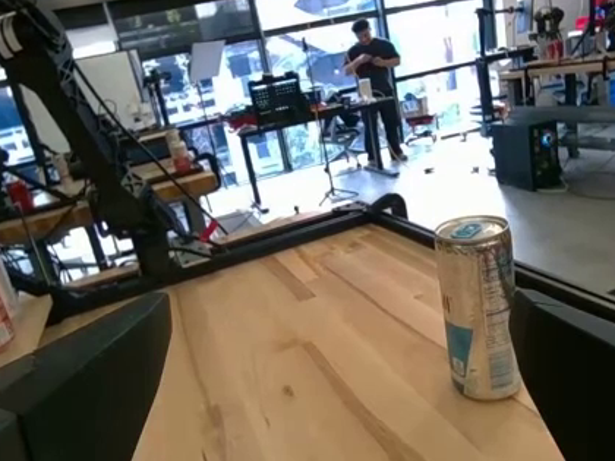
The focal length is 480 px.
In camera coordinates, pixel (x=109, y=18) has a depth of 155 inches.
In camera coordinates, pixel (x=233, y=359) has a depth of 20 inches.
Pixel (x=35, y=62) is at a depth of 22 inches.
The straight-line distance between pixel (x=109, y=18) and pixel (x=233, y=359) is 166 inches.
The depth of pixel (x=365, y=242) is 30 inches.
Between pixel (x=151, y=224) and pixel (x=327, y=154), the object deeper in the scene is pixel (x=327, y=154).
